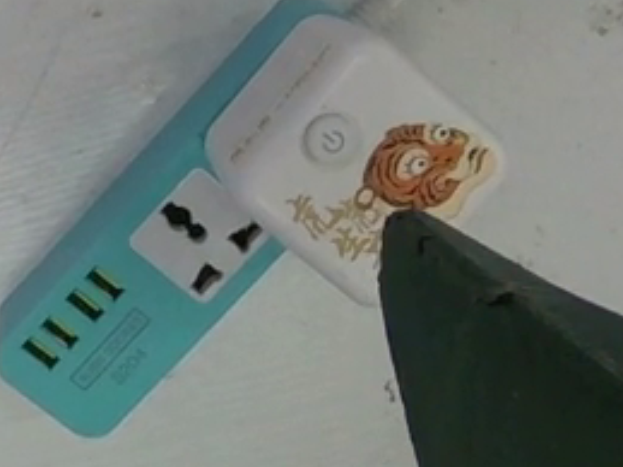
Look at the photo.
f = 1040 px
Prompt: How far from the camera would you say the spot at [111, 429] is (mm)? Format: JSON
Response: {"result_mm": 350}

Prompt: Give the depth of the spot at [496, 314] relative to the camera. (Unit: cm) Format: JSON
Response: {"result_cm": 11.1}

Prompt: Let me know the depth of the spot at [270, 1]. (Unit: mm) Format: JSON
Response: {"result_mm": 341}

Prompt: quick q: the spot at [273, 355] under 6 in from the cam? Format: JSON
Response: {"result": false}

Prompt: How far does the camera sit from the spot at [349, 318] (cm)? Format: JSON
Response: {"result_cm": 39.0}

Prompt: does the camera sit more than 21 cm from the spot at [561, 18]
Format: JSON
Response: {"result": true}

